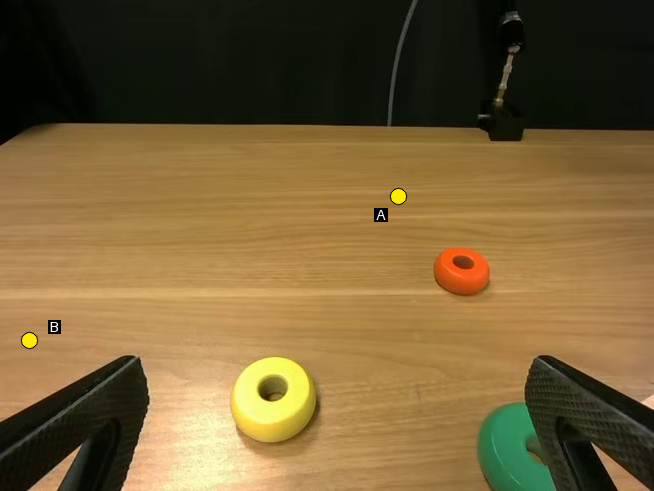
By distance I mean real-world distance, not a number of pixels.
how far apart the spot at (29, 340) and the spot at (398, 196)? Somewhere around 34.8 centimeters.
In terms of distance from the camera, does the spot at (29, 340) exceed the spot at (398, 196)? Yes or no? No
